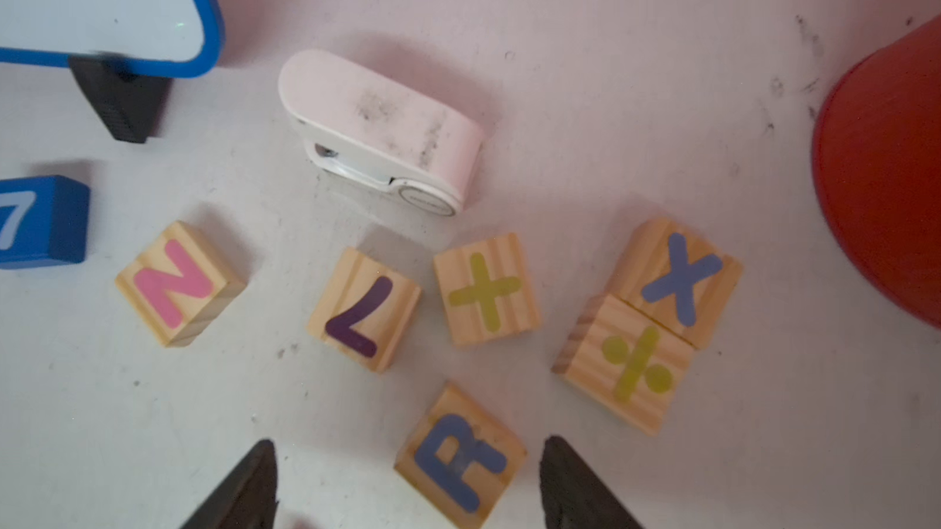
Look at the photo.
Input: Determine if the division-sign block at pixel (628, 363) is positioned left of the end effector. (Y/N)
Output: N
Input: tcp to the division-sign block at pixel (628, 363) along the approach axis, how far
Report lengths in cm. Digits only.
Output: 3.3
